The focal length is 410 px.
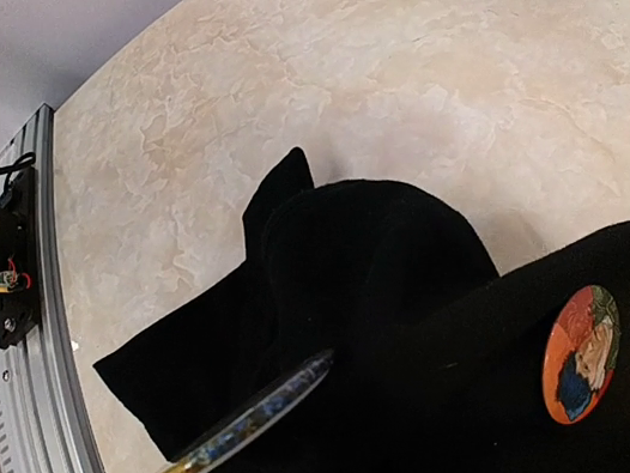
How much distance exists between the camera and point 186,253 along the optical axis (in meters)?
0.248

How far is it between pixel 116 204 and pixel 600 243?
313 mm

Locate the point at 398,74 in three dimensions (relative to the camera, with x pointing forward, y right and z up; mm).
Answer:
(240, 51, 102)

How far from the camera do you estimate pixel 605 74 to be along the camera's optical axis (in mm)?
189

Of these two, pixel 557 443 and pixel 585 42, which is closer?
pixel 557 443

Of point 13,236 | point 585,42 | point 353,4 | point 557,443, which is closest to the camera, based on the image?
point 557,443

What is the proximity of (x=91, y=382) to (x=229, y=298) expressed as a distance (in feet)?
0.437

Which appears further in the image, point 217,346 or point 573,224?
point 217,346

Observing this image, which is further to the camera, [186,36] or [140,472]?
[186,36]

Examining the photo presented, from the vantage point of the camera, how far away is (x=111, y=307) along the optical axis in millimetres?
258

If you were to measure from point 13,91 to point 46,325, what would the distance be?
0.330m

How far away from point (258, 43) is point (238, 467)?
0.970ft

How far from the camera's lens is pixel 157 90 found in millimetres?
332

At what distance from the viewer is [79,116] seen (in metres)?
0.381

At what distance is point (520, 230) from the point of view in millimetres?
179

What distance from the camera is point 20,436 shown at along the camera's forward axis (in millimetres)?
251

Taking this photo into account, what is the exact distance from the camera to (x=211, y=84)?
0.304 m

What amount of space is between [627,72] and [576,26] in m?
0.049

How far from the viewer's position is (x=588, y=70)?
19.3 cm

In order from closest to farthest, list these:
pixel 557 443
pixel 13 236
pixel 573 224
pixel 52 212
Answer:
pixel 557 443 < pixel 573 224 < pixel 13 236 < pixel 52 212

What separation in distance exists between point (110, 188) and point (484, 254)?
0.284 m

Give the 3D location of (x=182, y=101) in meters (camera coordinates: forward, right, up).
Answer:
(0.310, -0.109, 0.110)

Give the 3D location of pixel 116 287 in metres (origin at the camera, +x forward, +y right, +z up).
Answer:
(0.262, -0.139, -0.035)
